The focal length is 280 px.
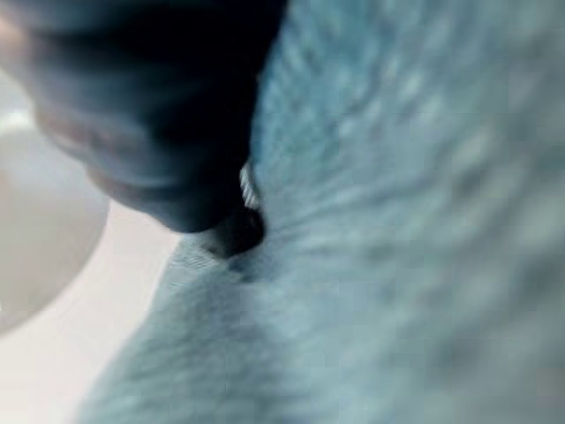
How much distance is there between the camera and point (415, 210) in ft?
0.13

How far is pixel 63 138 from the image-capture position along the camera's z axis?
0.181 feet

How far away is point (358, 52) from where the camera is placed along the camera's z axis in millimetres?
61

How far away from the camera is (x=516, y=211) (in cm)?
3.4

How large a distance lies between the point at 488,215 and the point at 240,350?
0.04 m

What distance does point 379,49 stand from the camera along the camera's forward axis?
0.06m

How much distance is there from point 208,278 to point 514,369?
6.4 centimetres

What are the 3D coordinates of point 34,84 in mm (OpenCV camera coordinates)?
(-39, -23, 46)

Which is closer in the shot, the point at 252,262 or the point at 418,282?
the point at 418,282

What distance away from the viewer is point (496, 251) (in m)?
0.03

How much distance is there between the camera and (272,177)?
0.06m

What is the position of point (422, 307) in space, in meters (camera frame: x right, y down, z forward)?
(0.021, 0.011, 0.038)

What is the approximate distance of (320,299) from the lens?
47mm

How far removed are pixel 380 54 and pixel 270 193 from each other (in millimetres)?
37

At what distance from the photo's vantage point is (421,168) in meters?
0.04

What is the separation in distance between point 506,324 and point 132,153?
0.209ft

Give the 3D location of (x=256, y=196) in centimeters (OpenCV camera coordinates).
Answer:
(-0.4, -0.7, 7.3)

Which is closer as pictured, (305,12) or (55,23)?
(55,23)

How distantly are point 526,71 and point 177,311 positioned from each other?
0.08m

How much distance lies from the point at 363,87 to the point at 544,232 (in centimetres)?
4.5
